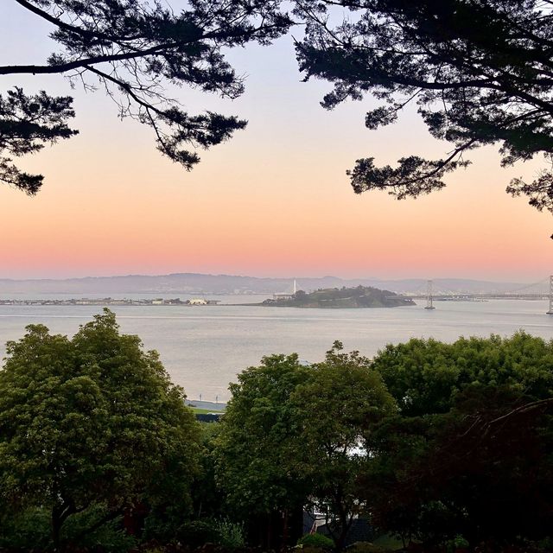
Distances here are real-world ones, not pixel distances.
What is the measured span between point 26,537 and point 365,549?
5992 millimetres

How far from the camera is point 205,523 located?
400 inches

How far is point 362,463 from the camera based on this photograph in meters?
9.40

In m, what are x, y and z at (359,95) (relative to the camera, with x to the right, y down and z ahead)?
(1.06, -2.30, 6.78)

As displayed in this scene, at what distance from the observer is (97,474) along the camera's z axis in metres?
8.33

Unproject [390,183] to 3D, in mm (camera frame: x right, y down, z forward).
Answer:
(1499, -1216, 7000)

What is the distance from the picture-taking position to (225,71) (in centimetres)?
593

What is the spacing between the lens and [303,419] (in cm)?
1030

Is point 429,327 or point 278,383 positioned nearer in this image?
point 278,383

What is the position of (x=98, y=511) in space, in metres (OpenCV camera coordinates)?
(-3.68, 4.87, 11.09)

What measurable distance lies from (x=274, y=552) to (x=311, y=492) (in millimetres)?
3125

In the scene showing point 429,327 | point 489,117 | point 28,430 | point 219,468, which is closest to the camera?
point 489,117

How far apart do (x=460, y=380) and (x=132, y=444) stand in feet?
28.6

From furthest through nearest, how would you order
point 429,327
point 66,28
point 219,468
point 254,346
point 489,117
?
1. point 429,327
2. point 254,346
3. point 219,468
4. point 489,117
5. point 66,28

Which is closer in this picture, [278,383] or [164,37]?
[164,37]

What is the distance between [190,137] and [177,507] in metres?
7.51

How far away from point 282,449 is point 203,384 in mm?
29170

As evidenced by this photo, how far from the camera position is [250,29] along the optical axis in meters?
5.59

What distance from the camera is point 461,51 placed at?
217 inches

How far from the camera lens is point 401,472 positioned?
586 centimetres

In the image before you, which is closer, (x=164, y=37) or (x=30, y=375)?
(x=164, y=37)

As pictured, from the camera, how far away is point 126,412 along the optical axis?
9203 millimetres

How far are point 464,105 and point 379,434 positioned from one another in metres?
4.96
